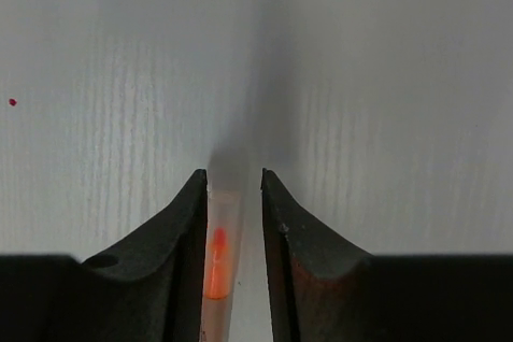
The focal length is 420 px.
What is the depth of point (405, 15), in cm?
14.7
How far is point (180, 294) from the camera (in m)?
0.08
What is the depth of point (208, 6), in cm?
15.0
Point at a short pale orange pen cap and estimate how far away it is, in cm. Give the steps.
Position in the image: (217, 279)
Edge pixels: (216, 298), (223, 229)
Apparent size = √((223 − 216)² + (298 − 229)²) = 69 px
Physical size ≈ 2.7 cm
Depth = focal length × physical size ÷ apparent size = 420 × 2.7 ÷ 69 = 16.4 cm
